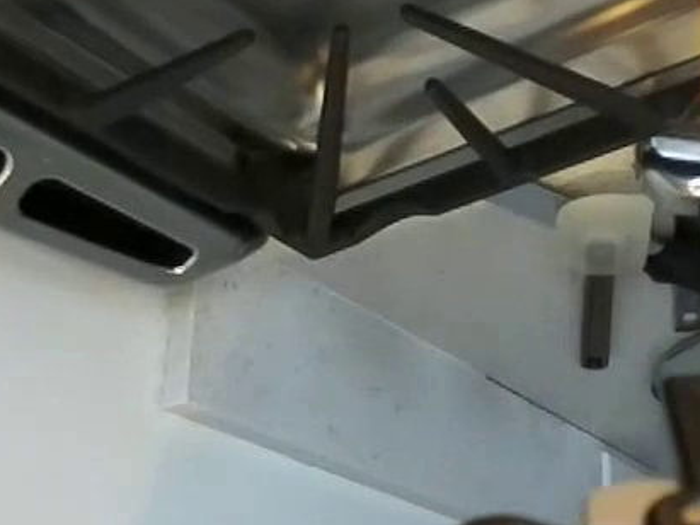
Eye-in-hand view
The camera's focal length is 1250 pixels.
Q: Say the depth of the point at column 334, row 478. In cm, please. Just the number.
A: 71.9
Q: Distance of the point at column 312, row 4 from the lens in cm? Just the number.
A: 49.4
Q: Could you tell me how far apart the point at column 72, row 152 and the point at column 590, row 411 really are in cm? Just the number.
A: 50.4
